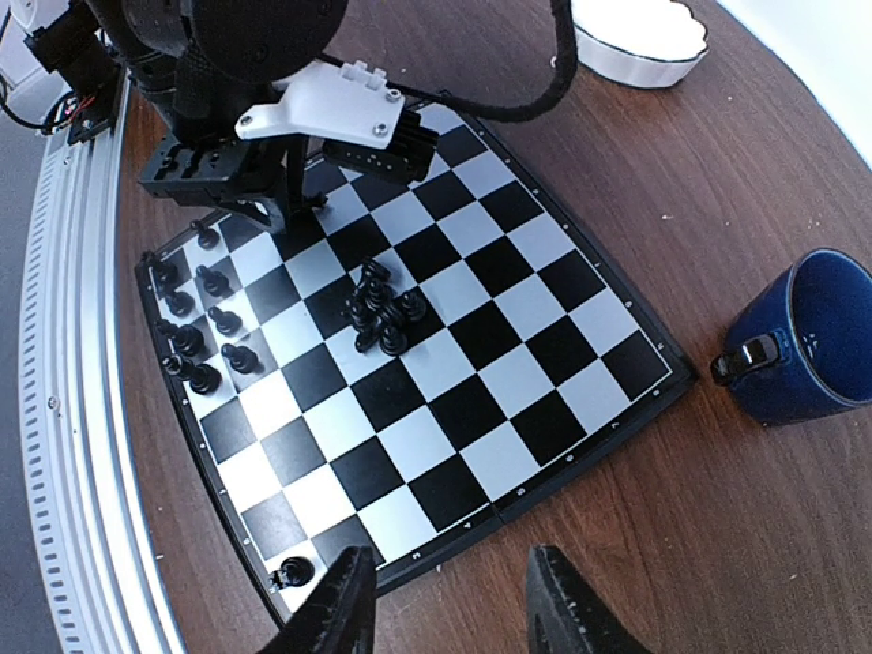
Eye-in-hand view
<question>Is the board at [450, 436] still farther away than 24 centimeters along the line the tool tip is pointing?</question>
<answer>no</answer>
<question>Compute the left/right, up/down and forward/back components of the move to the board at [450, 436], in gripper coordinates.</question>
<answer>right: 0.2 centimeters, down: 6.6 centimeters and forward: 13.6 centimeters</answer>
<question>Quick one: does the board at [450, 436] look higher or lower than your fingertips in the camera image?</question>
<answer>higher</answer>
